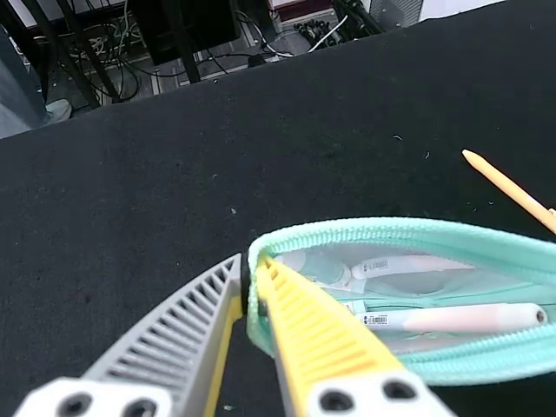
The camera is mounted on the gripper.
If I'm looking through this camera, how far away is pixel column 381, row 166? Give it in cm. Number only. 36.6
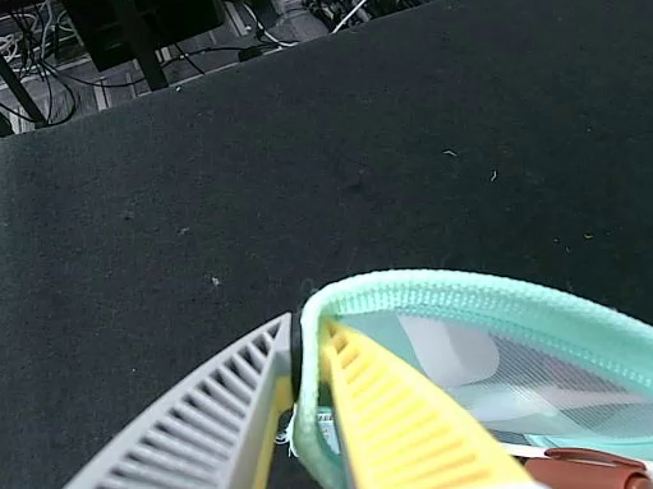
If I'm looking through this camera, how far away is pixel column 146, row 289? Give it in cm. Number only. 31.9
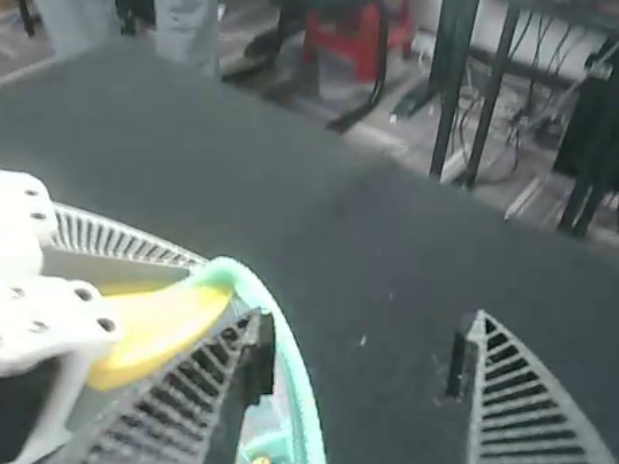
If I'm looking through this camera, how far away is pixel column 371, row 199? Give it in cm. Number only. 53.7
